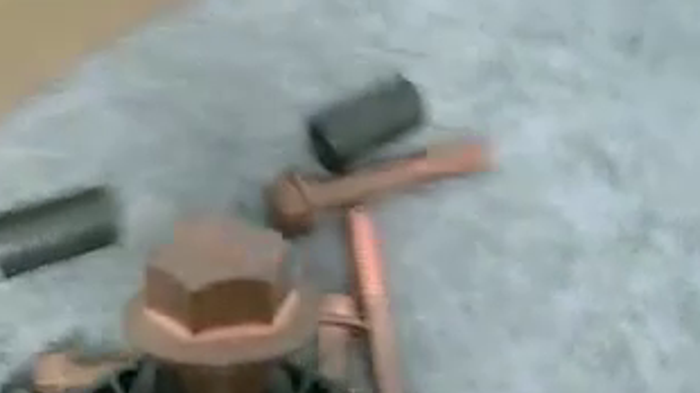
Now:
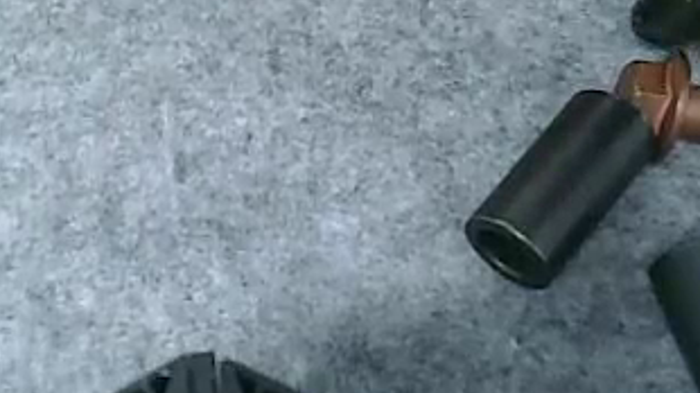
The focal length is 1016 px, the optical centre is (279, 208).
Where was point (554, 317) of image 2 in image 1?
out of view
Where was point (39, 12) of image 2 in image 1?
out of view
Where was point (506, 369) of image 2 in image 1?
out of view
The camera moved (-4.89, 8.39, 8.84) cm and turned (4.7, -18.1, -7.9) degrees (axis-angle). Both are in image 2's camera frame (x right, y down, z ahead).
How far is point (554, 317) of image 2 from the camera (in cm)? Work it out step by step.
Same point in image 1: out of view, so can't triangulate
Depth by eye ≈ 18.2 cm
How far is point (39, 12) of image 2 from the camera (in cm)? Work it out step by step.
Same point in image 1: out of view, so can't triangulate
Depth by eye ≈ 22.1 cm
